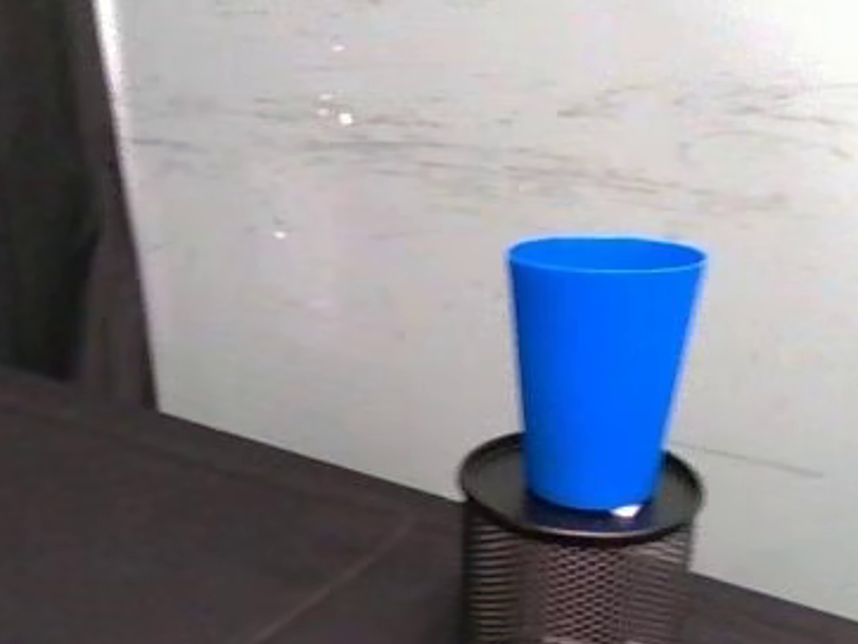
**Question:** Estimate the blue cup's real width, not how big it looks in the image.
**Answer:** approximately 4.9 cm

**Question:** How long is the blue cup in reality?
**Answer:** approximately 9.6 cm

**Question:** The blue cup — depth?
**Answer:** approximately 28.0 cm

